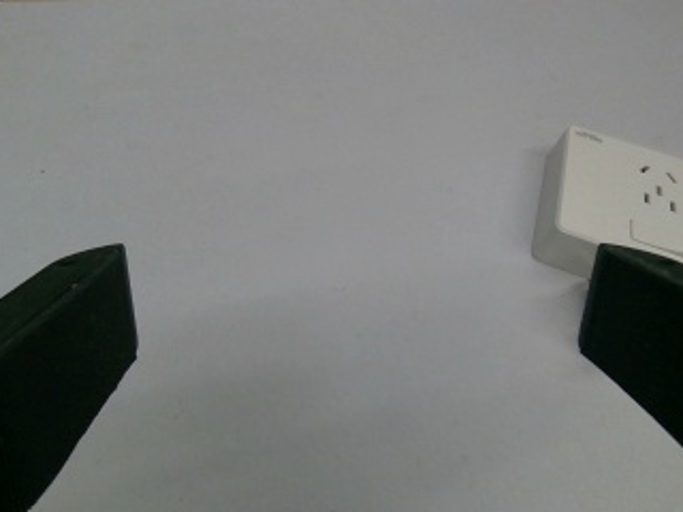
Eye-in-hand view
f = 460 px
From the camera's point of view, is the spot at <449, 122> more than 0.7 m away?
no
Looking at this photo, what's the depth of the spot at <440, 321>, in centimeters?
The depth is 21.3 cm.
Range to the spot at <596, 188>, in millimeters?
Somewhere near 239 mm.
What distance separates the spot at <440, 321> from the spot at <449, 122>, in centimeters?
The distance is about 14.3 cm.
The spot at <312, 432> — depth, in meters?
Somewhere near 0.179 m.
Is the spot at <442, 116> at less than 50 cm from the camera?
yes
